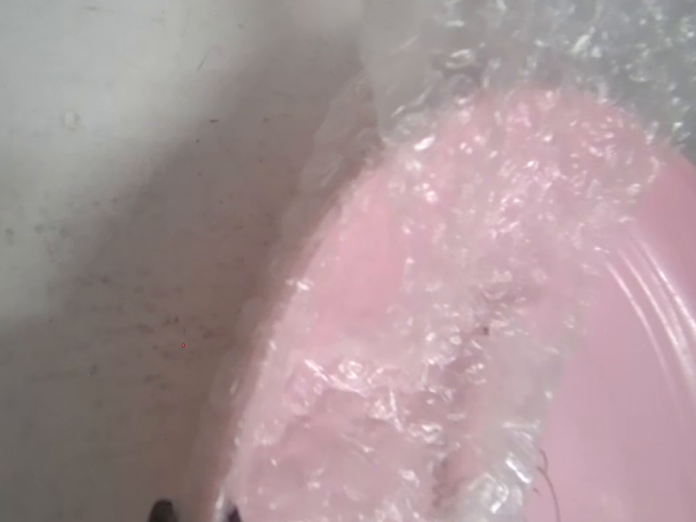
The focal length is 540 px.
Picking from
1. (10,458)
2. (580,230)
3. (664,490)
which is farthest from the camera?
(664,490)

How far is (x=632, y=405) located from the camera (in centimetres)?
18.4

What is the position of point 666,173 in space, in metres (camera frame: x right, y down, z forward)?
(0.084, -0.024, 0.181)

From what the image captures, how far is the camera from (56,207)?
93mm

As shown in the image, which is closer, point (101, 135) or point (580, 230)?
point (101, 135)

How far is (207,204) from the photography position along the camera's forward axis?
11.5 cm

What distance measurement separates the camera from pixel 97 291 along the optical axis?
99 millimetres

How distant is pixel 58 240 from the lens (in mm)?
94

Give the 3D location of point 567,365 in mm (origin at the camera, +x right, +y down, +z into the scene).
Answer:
(54, 25, 168)

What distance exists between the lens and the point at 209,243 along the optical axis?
4.53 inches

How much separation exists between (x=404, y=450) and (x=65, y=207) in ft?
0.28

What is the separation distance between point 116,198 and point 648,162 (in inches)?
5.71

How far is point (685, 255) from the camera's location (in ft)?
0.63

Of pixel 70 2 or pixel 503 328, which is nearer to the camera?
pixel 70 2

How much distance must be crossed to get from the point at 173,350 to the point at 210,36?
0.216 feet

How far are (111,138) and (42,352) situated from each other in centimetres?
4.2

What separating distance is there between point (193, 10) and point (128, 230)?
0.160ft

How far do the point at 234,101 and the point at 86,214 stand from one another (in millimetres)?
42

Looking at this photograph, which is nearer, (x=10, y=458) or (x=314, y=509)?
(x=10, y=458)

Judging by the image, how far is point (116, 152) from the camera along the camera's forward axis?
10.1cm

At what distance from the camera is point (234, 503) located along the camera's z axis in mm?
90

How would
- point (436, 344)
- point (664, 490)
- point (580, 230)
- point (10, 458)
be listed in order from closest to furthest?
point (10, 458), point (436, 344), point (580, 230), point (664, 490)

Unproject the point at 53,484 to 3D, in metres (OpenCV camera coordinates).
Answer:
(-0.056, 0.040, 0.095)
